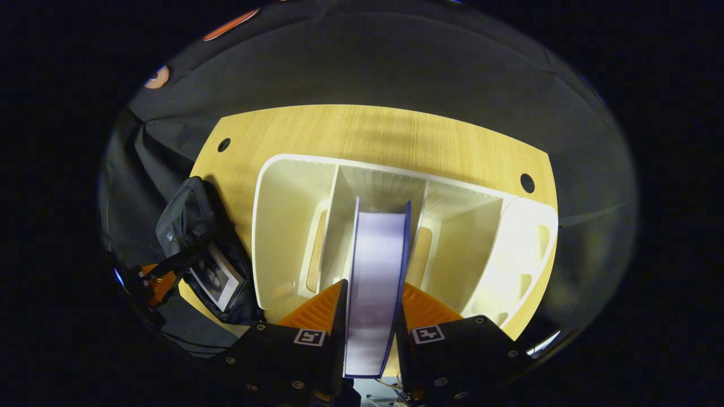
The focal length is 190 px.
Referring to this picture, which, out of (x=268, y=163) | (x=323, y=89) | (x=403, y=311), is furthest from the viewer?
(x=323, y=89)

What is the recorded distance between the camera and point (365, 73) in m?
0.237

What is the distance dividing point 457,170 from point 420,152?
8.2 cm

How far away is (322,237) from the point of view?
311 millimetres

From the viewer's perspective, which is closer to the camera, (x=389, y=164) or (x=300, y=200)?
(x=300, y=200)

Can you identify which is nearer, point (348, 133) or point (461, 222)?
point (461, 222)

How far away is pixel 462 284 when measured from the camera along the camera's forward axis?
164 millimetres

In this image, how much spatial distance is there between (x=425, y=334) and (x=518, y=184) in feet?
1.326

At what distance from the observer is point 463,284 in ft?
0.531

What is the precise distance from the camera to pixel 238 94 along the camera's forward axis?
29.4 cm

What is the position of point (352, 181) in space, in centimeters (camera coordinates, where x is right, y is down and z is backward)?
(-1.0, -2.9, -17.3)

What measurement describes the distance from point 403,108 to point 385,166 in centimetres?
30.7

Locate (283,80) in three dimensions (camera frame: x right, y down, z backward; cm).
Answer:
(-16.7, -30.4, -26.2)

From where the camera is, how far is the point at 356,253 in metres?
0.124

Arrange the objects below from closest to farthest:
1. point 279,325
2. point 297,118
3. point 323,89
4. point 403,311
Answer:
point 279,325 → point 403,311 → point 323,89 → point 297,118

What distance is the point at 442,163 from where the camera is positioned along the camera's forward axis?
314 millimetres

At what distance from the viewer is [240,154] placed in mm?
381

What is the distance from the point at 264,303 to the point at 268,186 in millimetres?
180

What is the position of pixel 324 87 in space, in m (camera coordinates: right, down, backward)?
(-0.080, -0.286, -0.294)

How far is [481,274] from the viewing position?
13.4 centimetres

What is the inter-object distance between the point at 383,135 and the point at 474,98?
207 millimetres

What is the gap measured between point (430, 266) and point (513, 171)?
0.302 m

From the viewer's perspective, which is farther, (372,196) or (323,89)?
(323,89)
